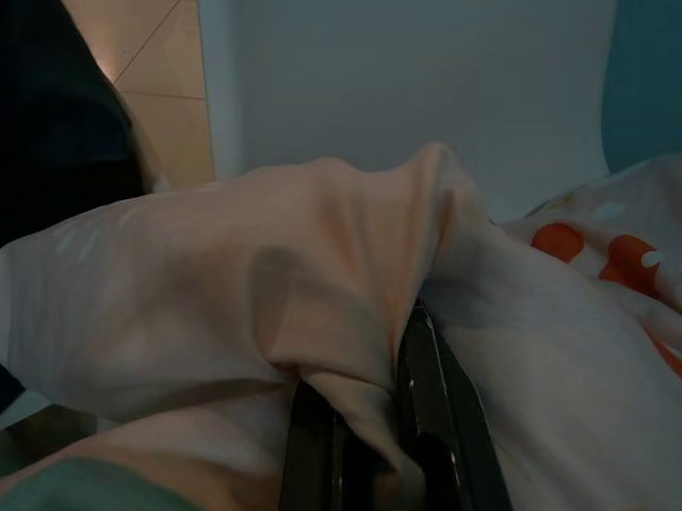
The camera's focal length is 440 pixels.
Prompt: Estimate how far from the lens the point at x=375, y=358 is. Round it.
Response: 7 centimetres

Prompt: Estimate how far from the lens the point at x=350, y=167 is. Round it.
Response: 11 centimetres

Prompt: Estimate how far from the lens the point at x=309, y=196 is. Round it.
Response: 10 centimetres

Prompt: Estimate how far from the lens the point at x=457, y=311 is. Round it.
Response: 10 centimetres

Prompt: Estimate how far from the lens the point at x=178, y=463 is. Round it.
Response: 9 centimetres

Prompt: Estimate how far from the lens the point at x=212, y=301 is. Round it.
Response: 9 centimetres

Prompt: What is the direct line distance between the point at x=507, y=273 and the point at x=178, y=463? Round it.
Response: 8 centimetres

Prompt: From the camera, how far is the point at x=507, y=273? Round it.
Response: 10 centimetres

